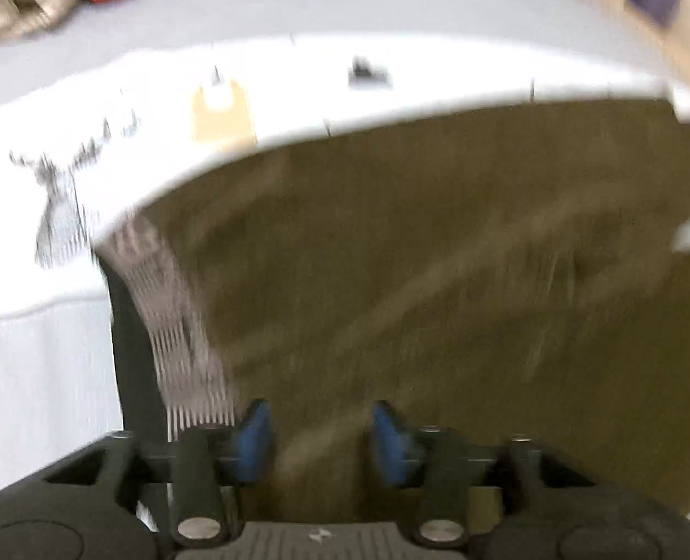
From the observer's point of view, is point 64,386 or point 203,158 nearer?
point 64,386

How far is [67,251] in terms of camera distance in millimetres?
278

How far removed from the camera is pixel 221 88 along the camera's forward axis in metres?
0.399

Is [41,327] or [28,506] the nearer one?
[28,506]

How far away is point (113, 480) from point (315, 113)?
38.7 cm

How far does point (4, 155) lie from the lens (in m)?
0.323

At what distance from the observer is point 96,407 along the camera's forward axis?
0.740 feet

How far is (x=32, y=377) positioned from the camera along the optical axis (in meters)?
0.225

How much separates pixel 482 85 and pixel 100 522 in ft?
1.826

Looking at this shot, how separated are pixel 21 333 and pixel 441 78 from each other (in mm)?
517

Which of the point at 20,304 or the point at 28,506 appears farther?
the point at 20,304

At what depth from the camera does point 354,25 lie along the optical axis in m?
0.511

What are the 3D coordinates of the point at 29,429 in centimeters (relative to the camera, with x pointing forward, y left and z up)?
(20.7, 21.7, -9.9)

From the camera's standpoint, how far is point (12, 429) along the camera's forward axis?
0.203m

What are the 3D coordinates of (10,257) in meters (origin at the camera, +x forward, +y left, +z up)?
(0.267, 0.285, 0.026)

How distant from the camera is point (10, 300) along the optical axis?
249 millimetres

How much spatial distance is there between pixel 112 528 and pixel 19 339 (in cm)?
27.7
